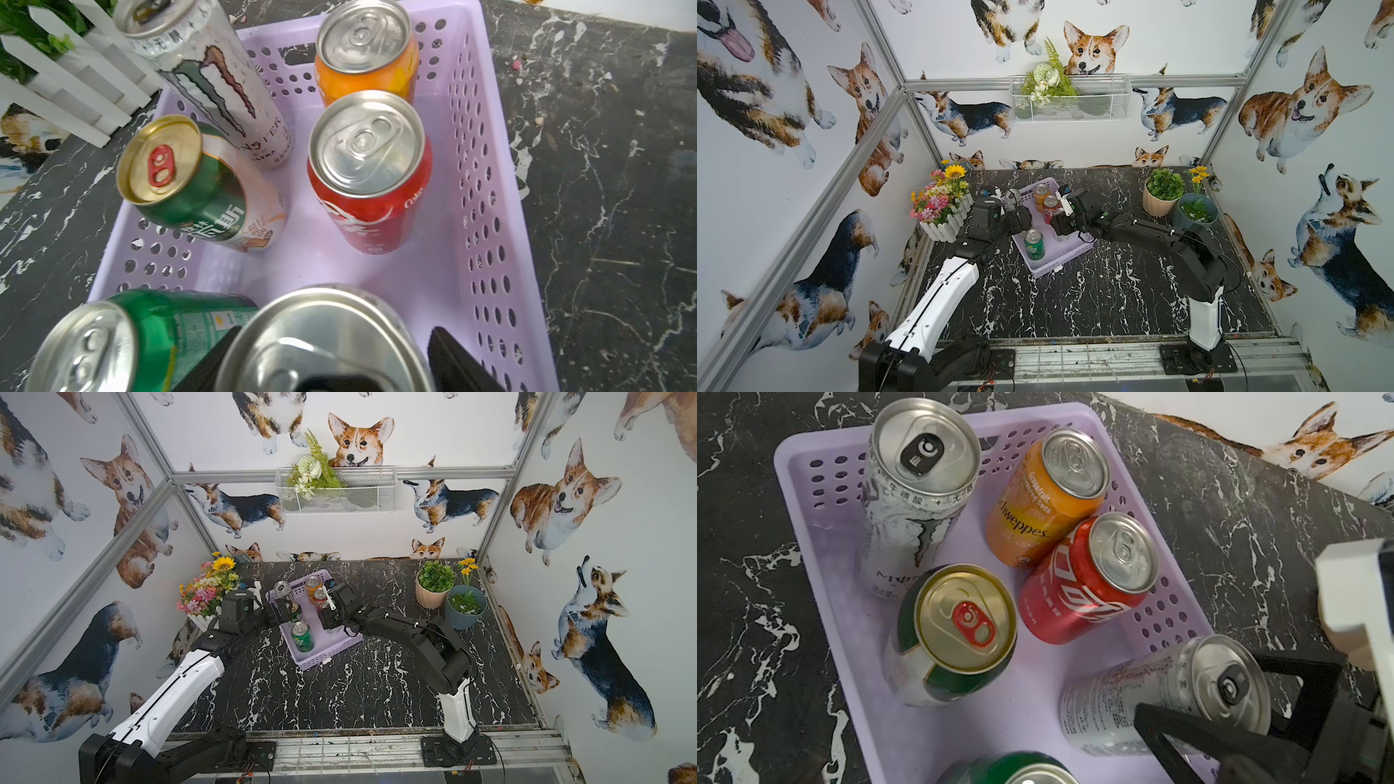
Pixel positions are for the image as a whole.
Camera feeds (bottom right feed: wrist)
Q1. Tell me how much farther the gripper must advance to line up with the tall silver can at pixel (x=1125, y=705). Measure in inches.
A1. around 4.8 in

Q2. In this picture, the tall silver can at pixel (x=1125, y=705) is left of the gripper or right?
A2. right

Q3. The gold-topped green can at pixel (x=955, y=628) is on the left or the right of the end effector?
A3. left

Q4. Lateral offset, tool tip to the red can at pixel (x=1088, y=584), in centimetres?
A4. 3.9 cm to the right

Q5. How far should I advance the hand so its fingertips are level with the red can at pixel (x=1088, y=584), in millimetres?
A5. around 162 mm

